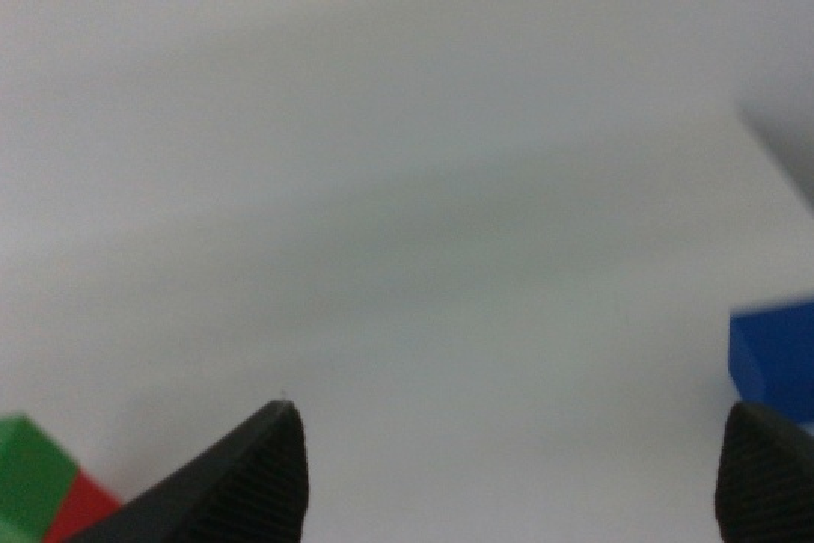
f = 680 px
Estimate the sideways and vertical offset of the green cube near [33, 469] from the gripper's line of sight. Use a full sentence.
In the wrist camera view, aligning the jaws with the green cube near [33, 469] takes a move of 22 cm to the left and 14 cm down.
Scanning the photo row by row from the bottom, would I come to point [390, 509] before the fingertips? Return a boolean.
True.
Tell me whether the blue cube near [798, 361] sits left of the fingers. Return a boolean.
false
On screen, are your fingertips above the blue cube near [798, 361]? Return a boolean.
False.
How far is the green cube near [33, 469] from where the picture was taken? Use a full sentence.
Looking through the camera, the green cube near [33, 469] is about 33 cm away.
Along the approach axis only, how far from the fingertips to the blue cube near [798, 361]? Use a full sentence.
In the gripper's forward direction, the gap from the tips to the blue cube near [798, 361] measures 19 cm.
